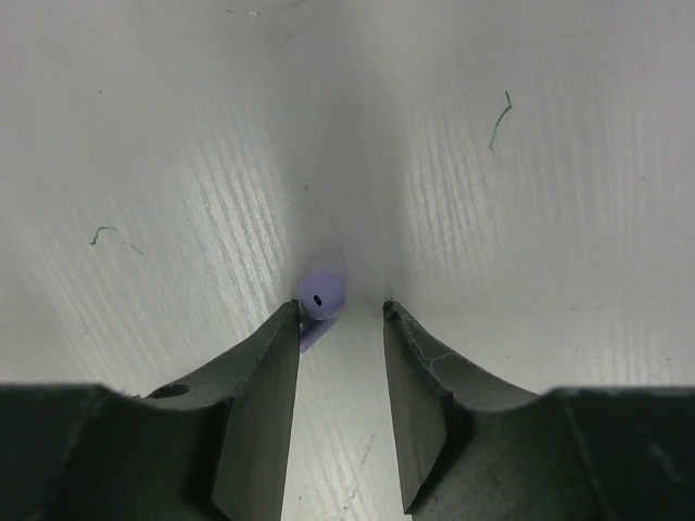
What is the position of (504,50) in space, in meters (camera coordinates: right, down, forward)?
(0.045, -0.060, 0.120)

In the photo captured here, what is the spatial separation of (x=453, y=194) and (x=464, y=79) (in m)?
0.03

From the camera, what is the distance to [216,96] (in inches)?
4.95

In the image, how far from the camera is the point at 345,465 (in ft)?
0.58

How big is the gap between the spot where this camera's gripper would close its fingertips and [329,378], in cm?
3.0

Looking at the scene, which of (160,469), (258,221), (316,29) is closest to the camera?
(160,469)

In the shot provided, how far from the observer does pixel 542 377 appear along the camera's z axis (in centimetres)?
15.9

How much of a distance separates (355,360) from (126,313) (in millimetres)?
85

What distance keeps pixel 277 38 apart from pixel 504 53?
65 mm

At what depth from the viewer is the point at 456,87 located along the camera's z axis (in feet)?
0.41

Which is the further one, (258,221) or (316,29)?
(258,221)

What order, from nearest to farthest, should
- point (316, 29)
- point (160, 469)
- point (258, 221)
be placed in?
point (160, 469)
point (316, 29)
point (258, 221)

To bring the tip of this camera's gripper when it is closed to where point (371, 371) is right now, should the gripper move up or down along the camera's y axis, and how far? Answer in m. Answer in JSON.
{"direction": "down", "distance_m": 0.024}

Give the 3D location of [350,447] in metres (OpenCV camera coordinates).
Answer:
(0.001, 0.076, 0.173)

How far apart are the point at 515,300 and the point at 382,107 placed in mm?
79

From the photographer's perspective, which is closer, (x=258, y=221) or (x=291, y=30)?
(x=291, y=30)

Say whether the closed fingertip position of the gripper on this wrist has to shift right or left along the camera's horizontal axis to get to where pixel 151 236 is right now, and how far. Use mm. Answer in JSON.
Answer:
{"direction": "left", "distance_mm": 64}

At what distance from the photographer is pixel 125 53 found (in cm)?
12.2

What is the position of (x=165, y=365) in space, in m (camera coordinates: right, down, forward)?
(-0.069, 0.039, 0.160)

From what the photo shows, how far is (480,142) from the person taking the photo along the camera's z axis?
0.13m

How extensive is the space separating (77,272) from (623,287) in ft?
0.62

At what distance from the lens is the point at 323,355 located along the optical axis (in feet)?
0.52

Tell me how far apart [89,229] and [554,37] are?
156 millimetres

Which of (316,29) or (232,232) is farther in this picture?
(232,232)

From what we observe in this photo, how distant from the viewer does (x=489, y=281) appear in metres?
0.15

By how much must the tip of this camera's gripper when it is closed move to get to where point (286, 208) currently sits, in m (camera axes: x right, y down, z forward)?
(-0.018, -0.034, -0.012)

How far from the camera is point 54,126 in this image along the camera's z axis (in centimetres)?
12.9
